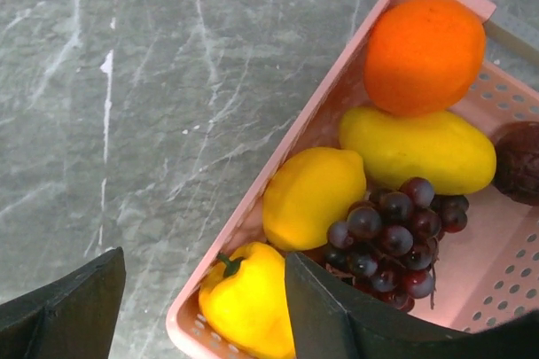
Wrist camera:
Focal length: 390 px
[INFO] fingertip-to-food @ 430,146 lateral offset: right: 154 millimetres
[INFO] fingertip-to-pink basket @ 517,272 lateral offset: right: 229 millimetres
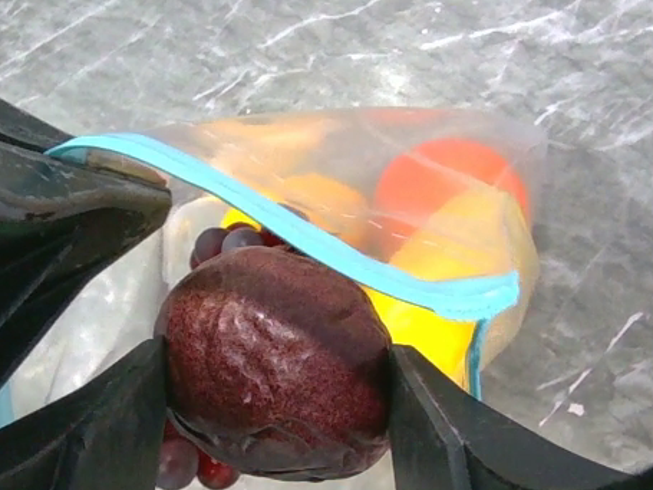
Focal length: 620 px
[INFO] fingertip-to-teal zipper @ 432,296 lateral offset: right: 38 millimetres
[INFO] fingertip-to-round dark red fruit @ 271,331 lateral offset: left: 2 millimetres
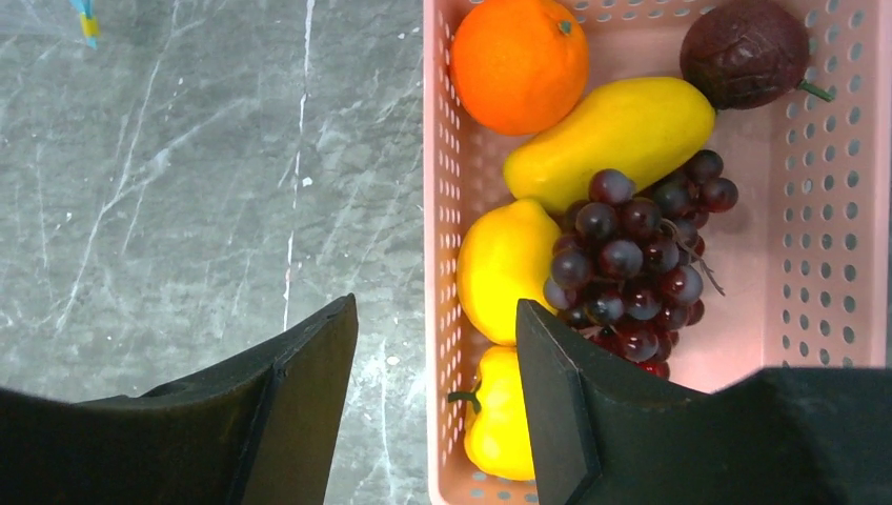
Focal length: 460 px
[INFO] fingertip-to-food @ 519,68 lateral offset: right: 37 millimetres
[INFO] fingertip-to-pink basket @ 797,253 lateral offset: right: 197 millimetres
